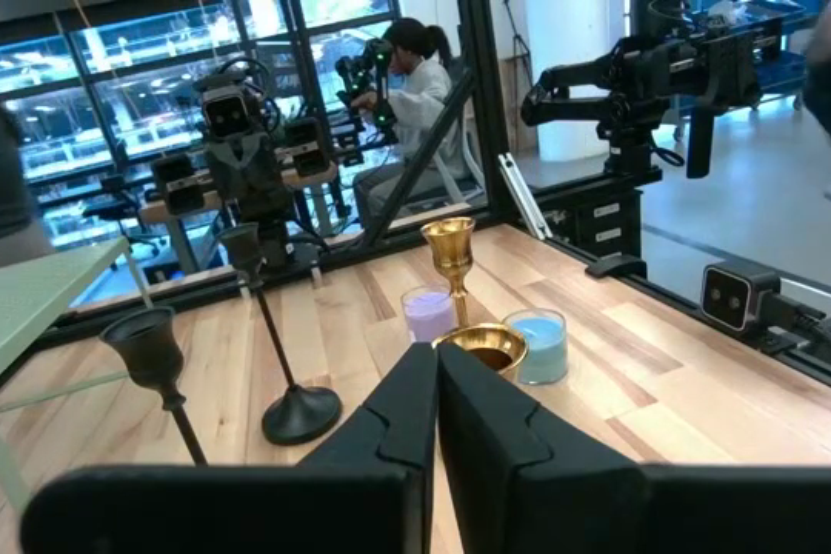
How much should the hand move up or down, in its own frame, to line up with the slim stem at pixel column 290, row 382?
[A] down 164 mm
[B] up 164 mm
A
How far do I need to slide sideways to line up with the matte black candle stick holder at pixel column 139, row 337?
[A] right 118 mm
[B] left 118 mm
B
whats the distance gripper tips -> the blue candle at pixel column 543, row 368
[A] 307 mm
[B] 146 mm
A
How far in front of the end effector tip, along its axis, is the gold holder at pixel column 447, row 233?
[A] 183 mm
[B] 96 mm
A
How far does the hand need to go straight ahead to be even with the slim stem at pixel column 290, row 382?
[A] 172 mm
[B] 112 mm
[C] 263 mm
C
Does the slim stem at pixel column 290, row 382 appear on the left or right relative to the tool tip?
[A] right
[B] left
B
Would a 200 mm advance of the TCP along its approach vector fall short of the matte black candle stick holder at pixel column 139, row 337?
[A] Yes
[B] No
B
